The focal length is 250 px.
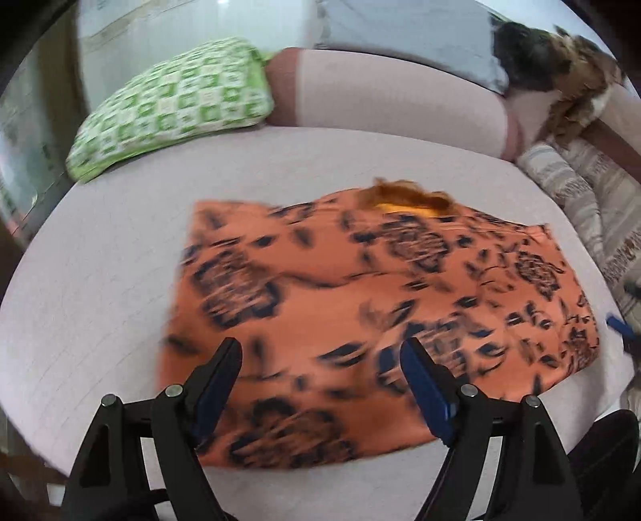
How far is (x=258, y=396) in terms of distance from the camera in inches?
5.17

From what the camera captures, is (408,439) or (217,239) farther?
(217,239)

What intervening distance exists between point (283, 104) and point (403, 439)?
647 millimetres

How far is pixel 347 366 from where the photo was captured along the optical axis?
14.5 cm

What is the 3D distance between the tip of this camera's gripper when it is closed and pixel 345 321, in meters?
0.038

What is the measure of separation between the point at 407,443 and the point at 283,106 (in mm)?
650

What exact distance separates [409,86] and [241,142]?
0.439 meters

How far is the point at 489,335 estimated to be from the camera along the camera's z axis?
0.160 m

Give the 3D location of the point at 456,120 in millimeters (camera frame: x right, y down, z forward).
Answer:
(370, -417, 493)

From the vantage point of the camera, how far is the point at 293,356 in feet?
0.488

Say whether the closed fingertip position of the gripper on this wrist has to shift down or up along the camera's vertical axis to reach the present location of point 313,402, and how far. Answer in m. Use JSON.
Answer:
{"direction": "down", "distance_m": 0.039}

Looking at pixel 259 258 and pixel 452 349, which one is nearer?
pixel 452 349

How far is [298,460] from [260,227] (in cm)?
18.9

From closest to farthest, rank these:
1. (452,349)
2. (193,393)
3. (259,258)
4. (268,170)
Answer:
(193,393)
(452,349)
(259,258)
(268,170)

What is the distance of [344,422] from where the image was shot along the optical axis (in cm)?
12.2

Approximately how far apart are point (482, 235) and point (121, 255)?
16.99 inches

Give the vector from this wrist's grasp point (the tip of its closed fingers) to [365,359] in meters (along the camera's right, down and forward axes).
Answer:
(0.029, 0.019, 0.017)

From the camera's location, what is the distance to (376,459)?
0.419 ft

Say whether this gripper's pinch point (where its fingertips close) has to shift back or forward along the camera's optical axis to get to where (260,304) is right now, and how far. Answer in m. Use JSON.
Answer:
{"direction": "forward", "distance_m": 0.039}

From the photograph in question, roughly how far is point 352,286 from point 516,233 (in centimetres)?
26.5

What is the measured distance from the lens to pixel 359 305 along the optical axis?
173mm

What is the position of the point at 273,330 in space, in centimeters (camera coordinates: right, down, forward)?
(-3.1, 3.7, 15.9)

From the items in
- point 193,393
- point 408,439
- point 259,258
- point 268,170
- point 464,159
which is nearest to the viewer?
point 193,393

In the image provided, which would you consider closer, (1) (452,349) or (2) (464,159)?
(1) (452,349)

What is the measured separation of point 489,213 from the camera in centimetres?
32.0

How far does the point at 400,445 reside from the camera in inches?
4.57

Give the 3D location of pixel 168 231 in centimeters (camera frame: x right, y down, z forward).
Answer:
(-18.0, -5.1, 25.1)
